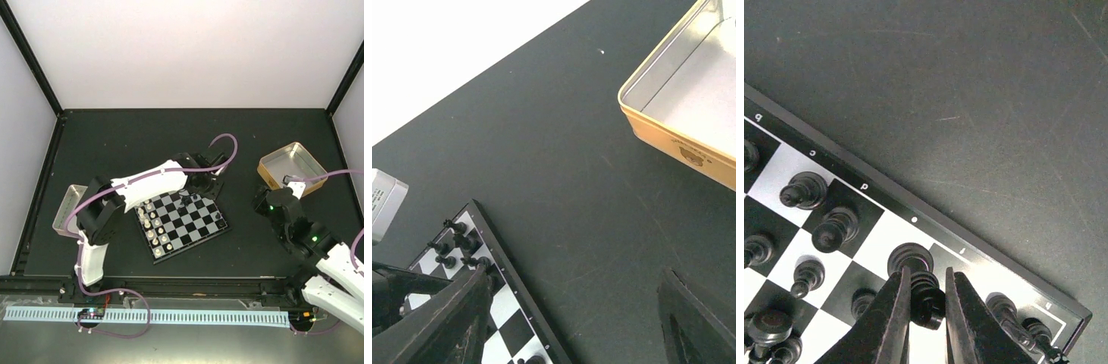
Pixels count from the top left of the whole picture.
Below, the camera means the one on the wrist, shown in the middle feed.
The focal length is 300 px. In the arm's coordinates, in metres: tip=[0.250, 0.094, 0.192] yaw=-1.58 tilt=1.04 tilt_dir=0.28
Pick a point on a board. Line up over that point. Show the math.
Board: pixel (511, 303)
Spot straight below the gripper: (676, 326)
Error right in the image: about -0.154 m
Error up in the image: about 0.025 m
Image right, in the arm's axes = (cos(yaw), sin(yaw)) = (cos(-1.58), sin(-1.58)) = (-0.009, -1.000)
Image up, in the arm's axes = (-sin(yaw), cos(yaw)) = (1.000, -0.009)
Move = error right * image right + error up * image up = -0.154 * (-0.009, -1.000) + 0.025 * (1.000, -0.009) = (0.026, 0.154) m
New position = tip + move = (0.250, 0.094) + (0.026, 0.154) = (0.276, 0.248) m
Distance to move = sqrt(0.026^2 + 0.154^2) = 0.156 m
Lined up before moving (within 0.02 m)? 0.156 >= 0.02, so no
